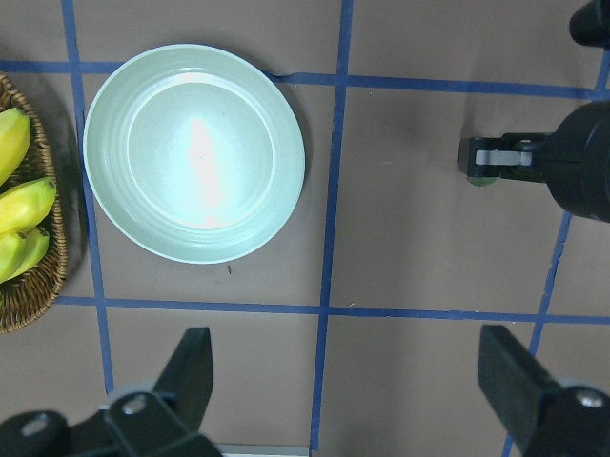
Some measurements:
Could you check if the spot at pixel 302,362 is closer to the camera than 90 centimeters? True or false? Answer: True
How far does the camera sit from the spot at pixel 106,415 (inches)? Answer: 3.8 inches.
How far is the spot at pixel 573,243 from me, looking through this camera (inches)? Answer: Looks like 18.1 inches.
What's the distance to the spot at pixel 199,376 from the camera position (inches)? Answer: I'd say 5.1 inches.
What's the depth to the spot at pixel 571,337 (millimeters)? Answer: I'd estimate 499 millimeters.
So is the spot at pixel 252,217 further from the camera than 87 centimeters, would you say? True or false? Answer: False
